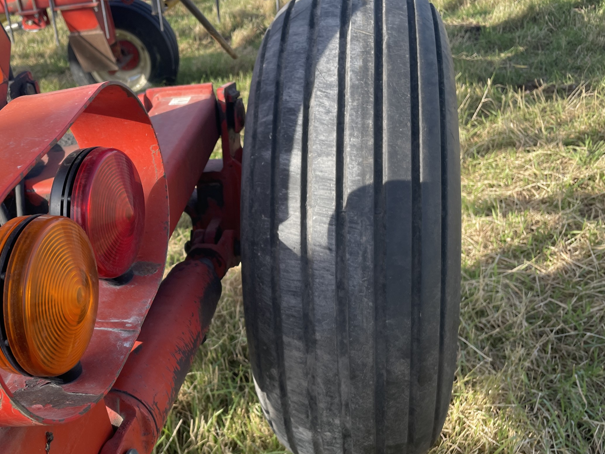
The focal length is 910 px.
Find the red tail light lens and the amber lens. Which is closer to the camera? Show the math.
Red tail light lens: pixel (104, 205), depth ≈ 71.9 cm
Amber lens: pixel (50, 296), depth ≈ 60.5 cm
Depths: 60.5 < 71.9
Closer to the camera: amber lens
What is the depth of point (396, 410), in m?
0.829
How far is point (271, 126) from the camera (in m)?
0.825
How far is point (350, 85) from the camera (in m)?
0.804
